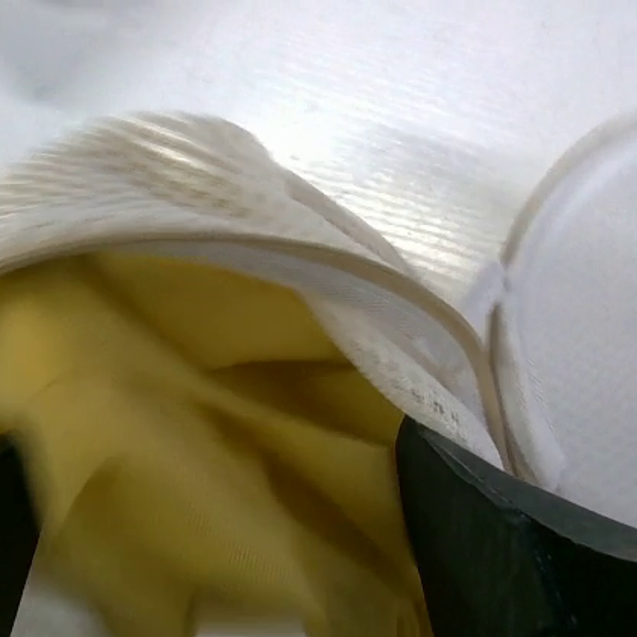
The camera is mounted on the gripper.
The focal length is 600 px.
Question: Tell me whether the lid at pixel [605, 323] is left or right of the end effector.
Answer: right

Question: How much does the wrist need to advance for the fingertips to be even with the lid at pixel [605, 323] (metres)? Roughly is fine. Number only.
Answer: 0.06

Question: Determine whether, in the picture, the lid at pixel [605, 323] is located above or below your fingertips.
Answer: above

